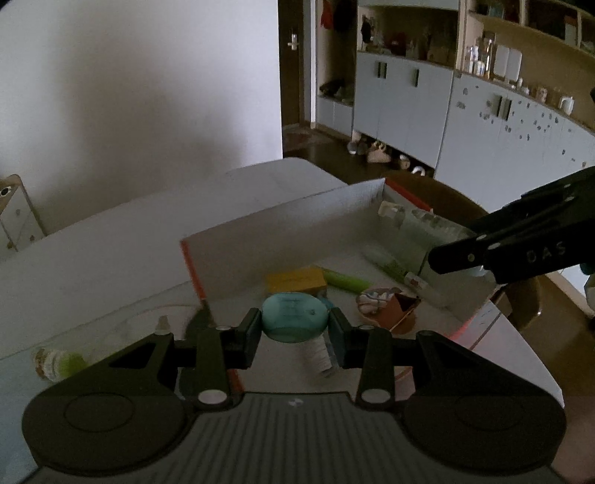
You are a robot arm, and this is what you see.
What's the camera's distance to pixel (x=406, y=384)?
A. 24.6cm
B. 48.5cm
A. 24.6cm
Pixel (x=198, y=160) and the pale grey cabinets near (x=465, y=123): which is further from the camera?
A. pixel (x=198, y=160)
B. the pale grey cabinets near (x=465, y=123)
B. the pale grey cabinets near (x=465, y=123)
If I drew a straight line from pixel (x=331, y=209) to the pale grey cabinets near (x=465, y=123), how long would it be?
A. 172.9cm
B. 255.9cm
A. 172.9cm
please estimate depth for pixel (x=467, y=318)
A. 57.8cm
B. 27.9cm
B. 27.9cm
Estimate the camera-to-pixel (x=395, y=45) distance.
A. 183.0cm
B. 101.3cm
A. 183.0cm
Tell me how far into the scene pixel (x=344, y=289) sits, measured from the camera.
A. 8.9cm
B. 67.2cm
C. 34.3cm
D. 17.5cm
C. 34.3cm
